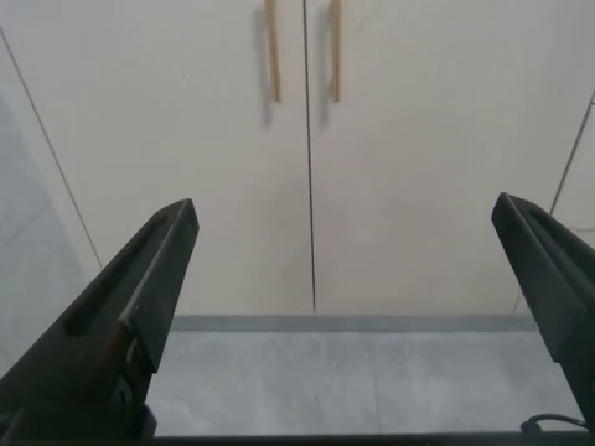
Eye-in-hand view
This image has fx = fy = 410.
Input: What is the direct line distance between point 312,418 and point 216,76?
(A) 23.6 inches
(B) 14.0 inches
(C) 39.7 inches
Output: A
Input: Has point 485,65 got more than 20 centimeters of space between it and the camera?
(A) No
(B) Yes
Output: B
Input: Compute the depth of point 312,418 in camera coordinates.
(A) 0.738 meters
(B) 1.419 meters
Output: A
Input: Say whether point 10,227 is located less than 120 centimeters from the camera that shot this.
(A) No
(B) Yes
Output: B
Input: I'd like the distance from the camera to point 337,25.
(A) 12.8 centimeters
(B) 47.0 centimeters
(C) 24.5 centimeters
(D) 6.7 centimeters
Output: B
